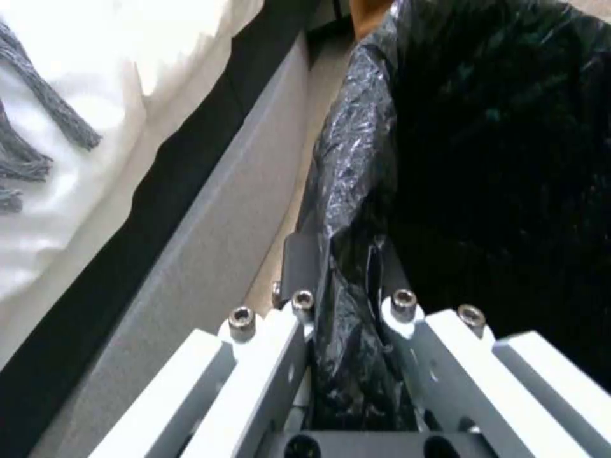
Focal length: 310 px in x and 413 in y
For the point at (202, 84) versus the point at (122, 256), closer to the camera is the point at (122, 256).
Seen from the camera, the point at (112, 166) lies at a depth of 0.315m.
Between the point at (92, 98) and the point at (35, 153), the one lying at greater depth is the point at (92, 98).
Given the point at (323, 102) and the point at (142, 25), the farther one from the lens is the point at (323, 102).
Going straight from the point at (92, 98) to the point at (323, 102) covers 0.827m.
A straight line from the point at (35, 153) to the point at (202, 84) would be 0.261m long.
